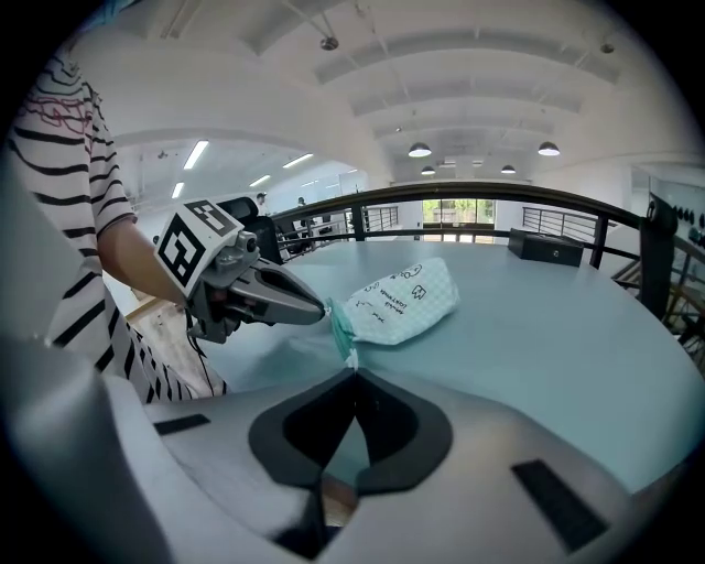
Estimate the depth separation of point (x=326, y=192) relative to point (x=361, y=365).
About 4805mm.
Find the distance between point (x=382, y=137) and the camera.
About 4024mm.
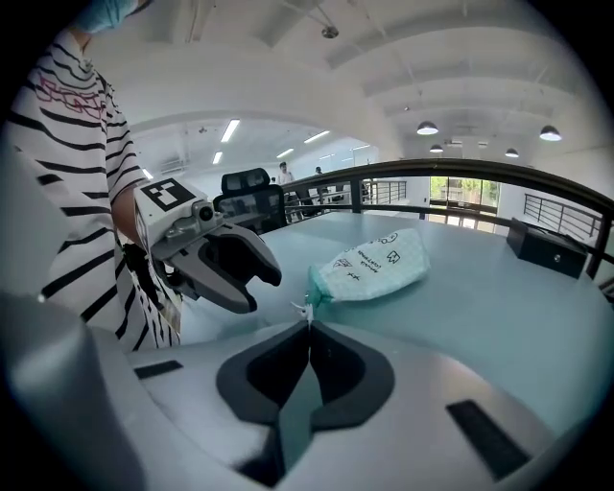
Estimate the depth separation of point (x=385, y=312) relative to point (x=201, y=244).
About 27mm.
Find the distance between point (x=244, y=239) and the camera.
About 174mm.
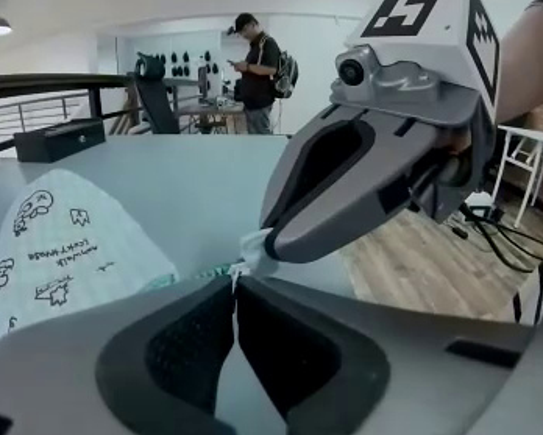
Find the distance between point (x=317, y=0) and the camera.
About 2839mm.
